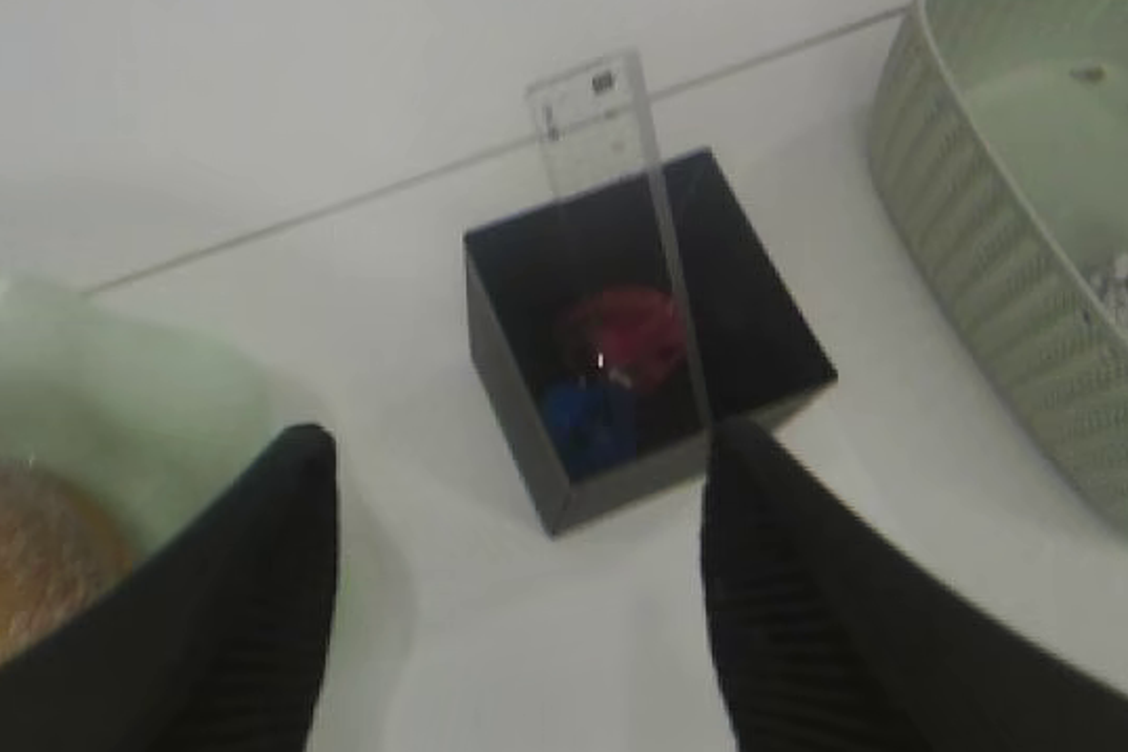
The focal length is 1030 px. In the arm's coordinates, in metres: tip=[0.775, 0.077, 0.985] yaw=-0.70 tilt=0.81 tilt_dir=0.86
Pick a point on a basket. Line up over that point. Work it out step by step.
Basket: pixel (1021, 122)
Where the gripper would land: (496, 636)
Offset right in the picture ≈ 0.200 m
Offset up in the picture ≈ 0.188 m
Picture right, in the arm's axes = (cos(yaw), sin(yaw)) = (cos(-0.70), sin(-0.70)) = (0.765, -0.644)
Picture up, in the arm's axes = (-sin(yaw), cos(yaw)) = (0.644, 0.765)
Move = offset right · picture right + offset up · picture up = 0.200 · (0.765, -0.644) + 0.188 · (0.644, 0.765) = (0.274, 0.015) m
New position = tip + move = (0.775, 0.077) + (0.274, 0.015) = (1.049, 0.092) m
Distance to move = √(0.274² + 0.015²) = 0.274 m
Lined up before the move (within 0.02 m)? 0.274 ≥ 0.02, so no
